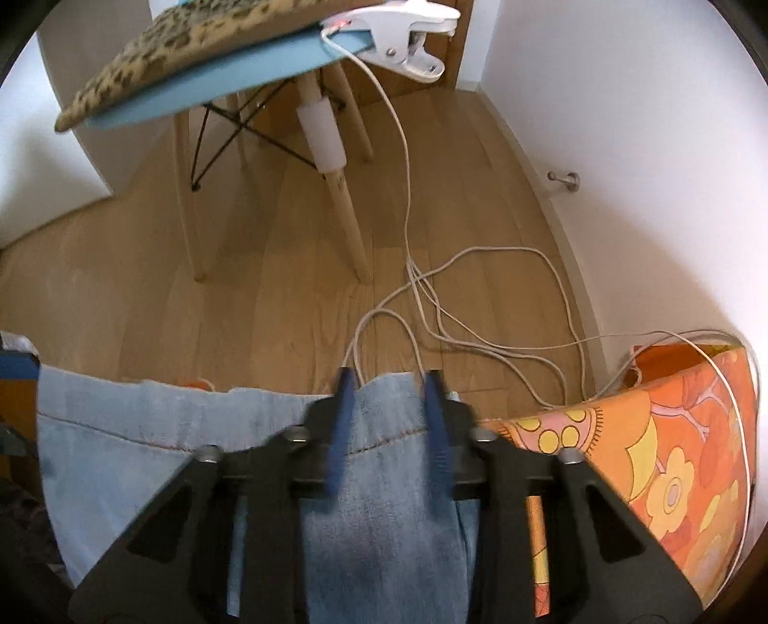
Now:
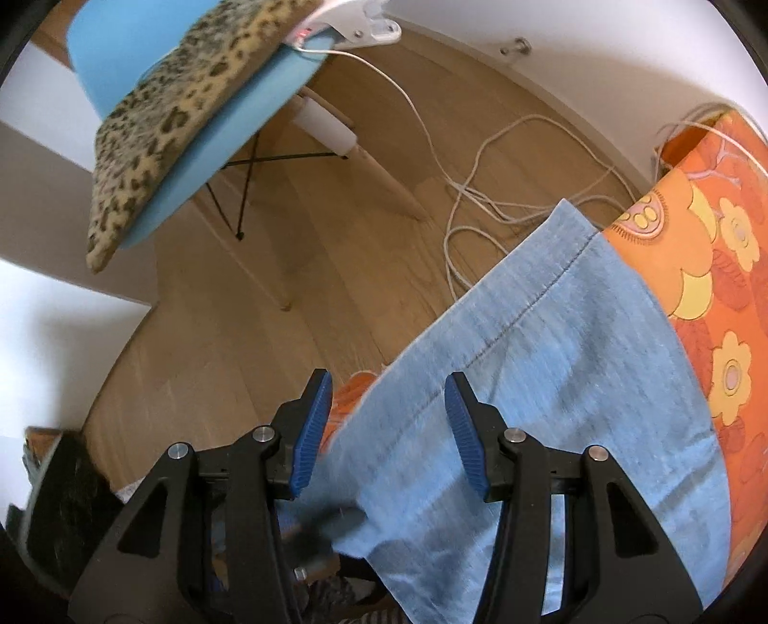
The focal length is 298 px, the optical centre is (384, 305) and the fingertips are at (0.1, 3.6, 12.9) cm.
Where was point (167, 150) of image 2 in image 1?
[155, 64]
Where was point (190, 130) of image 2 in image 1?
[183, 56]
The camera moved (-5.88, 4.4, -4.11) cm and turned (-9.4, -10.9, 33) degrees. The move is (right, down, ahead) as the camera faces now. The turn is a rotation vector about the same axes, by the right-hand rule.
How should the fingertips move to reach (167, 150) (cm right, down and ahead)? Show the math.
Match in image 1: (155, 64)
Lens distortion: too large to triangulate
Estimated depth ~ 18.2 cm
Right of the camera ~ -19.0 cm
Down from the camera ~ -13.5 cm
Offset = (right, down, depth) - fingertips = (-19.0, -13.5, 18.2) - (0.1, 3.6, 12.9) = (-19.1, -17.1, 5.3) cm
Between the fingers? no
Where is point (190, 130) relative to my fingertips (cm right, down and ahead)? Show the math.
Match in image 1: (183, 56)
Lens distortion: too large to triangulate
Estimated depth ~ 18.1 cm
Right of the camera ~ -16.7 cm
Down from the camera ~ -15.0 cm
Offset = (right, down, depth) - fingertips = (-16.7, -15.0, 18.1) - (0.1, 3.6, 12.9) = (-16.8, -18.6, 5.2) cm
Between the fingers? no
